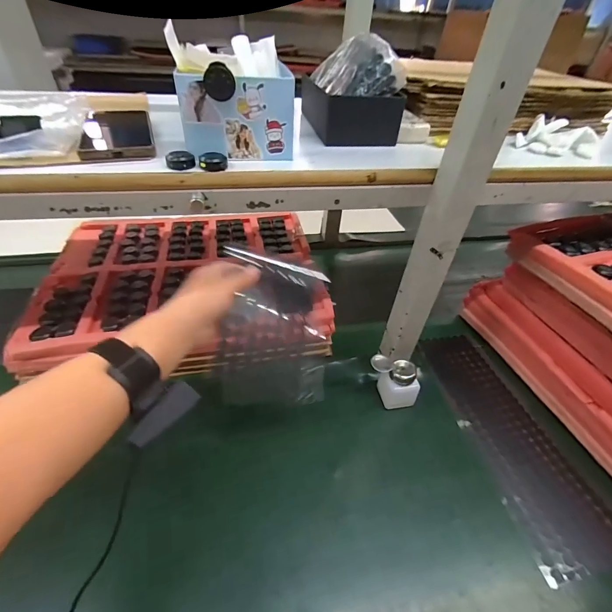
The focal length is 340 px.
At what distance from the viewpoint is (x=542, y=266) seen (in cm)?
55.0

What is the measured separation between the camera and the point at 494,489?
46.7 centimetres

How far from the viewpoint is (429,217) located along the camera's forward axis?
423 mm

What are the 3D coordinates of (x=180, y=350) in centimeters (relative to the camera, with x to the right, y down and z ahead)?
(-13.2, 4.7, 35.4)

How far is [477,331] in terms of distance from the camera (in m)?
0.701

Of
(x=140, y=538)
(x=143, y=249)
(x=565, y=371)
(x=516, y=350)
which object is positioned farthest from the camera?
(x=143, y=249)

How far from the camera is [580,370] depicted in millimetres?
528

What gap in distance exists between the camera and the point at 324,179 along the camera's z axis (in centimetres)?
38.7

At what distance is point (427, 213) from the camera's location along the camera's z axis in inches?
16.85

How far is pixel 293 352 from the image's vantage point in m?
0.430

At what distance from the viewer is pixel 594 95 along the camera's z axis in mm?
541

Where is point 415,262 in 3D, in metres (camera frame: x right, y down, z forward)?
(0.151, -0.059, 0.464)

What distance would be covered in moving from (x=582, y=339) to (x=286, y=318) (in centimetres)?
47.1

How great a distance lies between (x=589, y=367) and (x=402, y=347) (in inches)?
11.16

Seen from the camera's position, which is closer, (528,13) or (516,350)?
(528,13)

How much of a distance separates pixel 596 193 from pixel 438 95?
4.049 ft

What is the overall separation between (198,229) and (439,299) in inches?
31.33

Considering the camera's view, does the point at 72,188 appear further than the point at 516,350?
No

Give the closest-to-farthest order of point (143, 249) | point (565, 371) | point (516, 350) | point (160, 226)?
point (565, 371)
point (516, 350)
point (143, 249)
point (160, 226)

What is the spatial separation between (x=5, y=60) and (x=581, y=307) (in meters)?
2.649

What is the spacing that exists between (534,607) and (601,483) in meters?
0.218

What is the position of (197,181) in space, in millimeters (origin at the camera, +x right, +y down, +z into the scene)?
(-116, -132, 358)

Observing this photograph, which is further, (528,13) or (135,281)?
(135,281)
